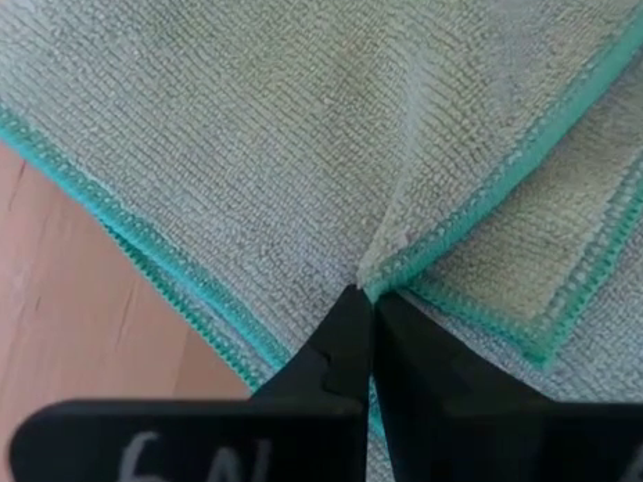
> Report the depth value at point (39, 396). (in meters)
Approx. 0.116 meters.
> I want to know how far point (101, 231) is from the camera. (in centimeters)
Approx. 12.6 centimeters.
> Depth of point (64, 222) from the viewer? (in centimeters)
Approx. 12.4 centimeters.
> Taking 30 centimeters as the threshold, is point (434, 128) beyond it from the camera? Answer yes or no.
No.
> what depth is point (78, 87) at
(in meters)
Approx. 0.127 meters.
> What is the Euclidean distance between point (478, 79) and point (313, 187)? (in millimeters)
Approx. 52 millimeters.
